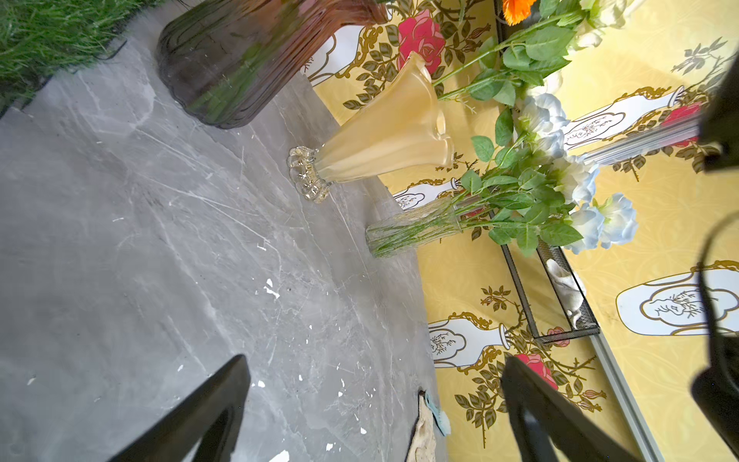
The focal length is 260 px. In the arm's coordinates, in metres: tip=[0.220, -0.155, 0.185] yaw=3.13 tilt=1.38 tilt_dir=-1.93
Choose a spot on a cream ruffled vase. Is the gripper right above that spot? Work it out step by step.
Cream ruffled vase: pixel (392, 128)
Spot straight below the gripper: (121, 407)
Error right in the image ≈ 0.071 m
Error up in the image ≈ 0.270 m
Image right, in the arm's axes = (cos(yaw), sin(yaw)) = (cos(3.13), sin(3.13)) = (-1.000, 0.012)
Image up, in the arm's axes = (-sin(yaw), cos(yaw)) = (-0.012, -1.000)
Move = error right * image right + error up * image up = 0.071 * (-1.000, 0.012) + 0.270 * (-0.012, -1.000) = (-0.074, -0.269) m
Target = tip + move = (0.220, -0.155) + (-0.074, -0.269) = (0.146, -0.424) m
Distance to move = sqrt((-0.074)^2 + (-0.269)^2) = 0.279 m
Lined up (within 0.02 m)? 0.279 >= 0.02, so no
